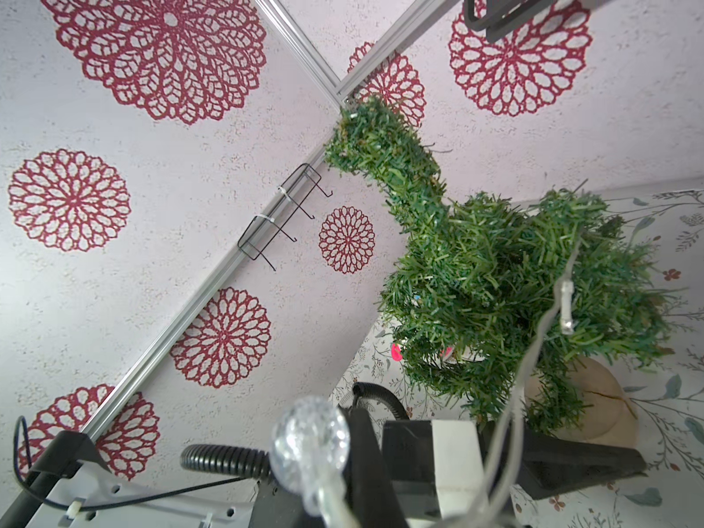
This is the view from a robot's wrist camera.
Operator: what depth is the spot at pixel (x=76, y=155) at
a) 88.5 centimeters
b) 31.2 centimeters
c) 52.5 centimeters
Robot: c
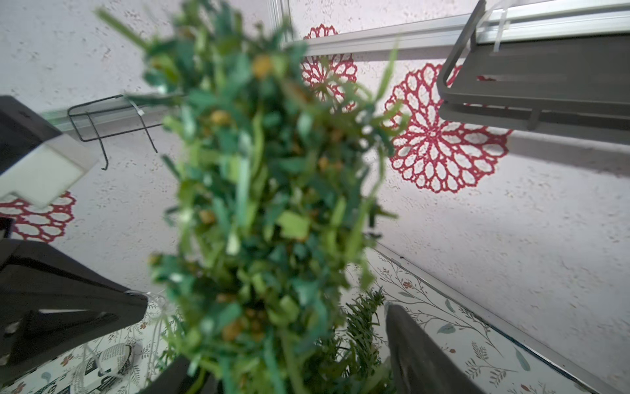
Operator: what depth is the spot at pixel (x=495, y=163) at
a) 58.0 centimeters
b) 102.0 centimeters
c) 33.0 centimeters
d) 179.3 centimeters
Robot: c
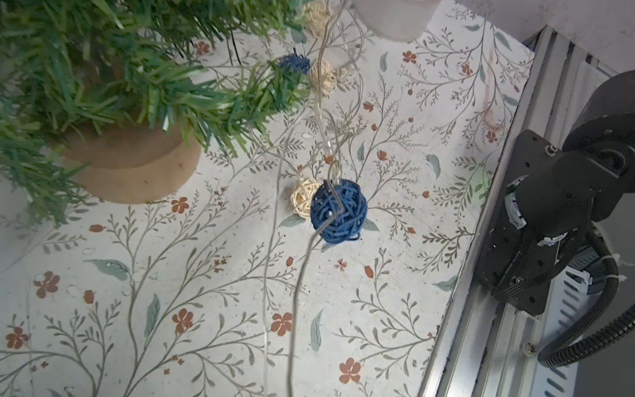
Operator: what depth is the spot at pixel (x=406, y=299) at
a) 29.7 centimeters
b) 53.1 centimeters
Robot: a
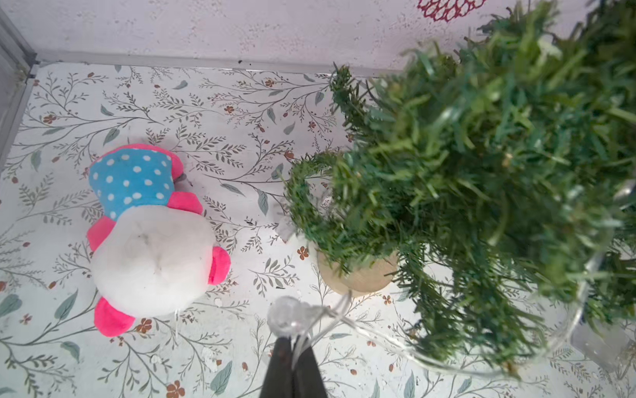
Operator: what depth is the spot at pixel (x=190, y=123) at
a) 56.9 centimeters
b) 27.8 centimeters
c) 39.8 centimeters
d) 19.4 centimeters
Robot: c
